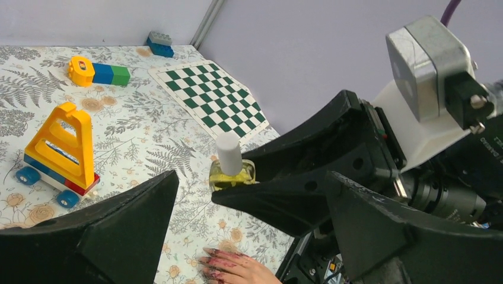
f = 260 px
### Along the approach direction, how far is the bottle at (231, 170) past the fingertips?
1.9 cm

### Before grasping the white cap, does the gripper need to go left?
Yes

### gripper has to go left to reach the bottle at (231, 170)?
Yes

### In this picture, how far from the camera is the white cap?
16.6 cm

